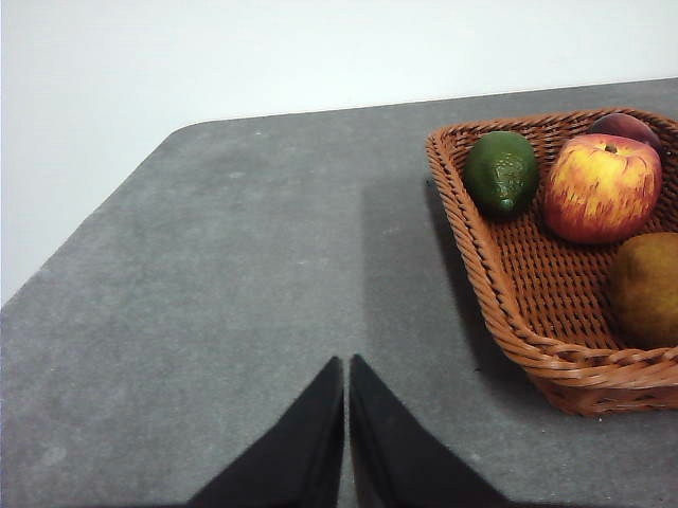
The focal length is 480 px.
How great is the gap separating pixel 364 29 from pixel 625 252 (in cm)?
49.9

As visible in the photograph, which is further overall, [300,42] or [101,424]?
[300,42]

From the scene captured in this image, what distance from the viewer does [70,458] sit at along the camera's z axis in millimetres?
242

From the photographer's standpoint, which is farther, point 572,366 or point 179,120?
point 179,120

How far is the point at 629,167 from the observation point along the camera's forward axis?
296 mm

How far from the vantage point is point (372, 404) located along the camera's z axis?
0.095m

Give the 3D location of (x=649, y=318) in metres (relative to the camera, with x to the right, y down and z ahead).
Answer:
(0.146, 0.031, 0.233)

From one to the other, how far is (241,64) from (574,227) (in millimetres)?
516

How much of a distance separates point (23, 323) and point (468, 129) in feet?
1.224

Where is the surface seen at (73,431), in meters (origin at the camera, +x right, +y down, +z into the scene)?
(-0.145, 0.094, 0.257)

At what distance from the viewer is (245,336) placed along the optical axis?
0.307 metres

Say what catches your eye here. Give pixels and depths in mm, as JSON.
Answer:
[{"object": "green avocado", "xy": [501, 171], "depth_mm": 350}, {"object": "red-and-yellow apple", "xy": [600, 186], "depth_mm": 299}, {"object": "wicker basket", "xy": [499, 270], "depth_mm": 250}, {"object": "golden fruit", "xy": [645, 288], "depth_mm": 237}]

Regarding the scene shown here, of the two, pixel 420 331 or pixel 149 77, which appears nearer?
pixel 420 331

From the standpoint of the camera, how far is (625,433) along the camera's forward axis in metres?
0.226

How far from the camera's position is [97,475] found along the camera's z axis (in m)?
0.233

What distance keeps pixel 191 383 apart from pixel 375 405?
0.692 ft

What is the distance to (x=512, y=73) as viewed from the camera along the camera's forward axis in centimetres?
67.5

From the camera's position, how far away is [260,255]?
1.269 feet
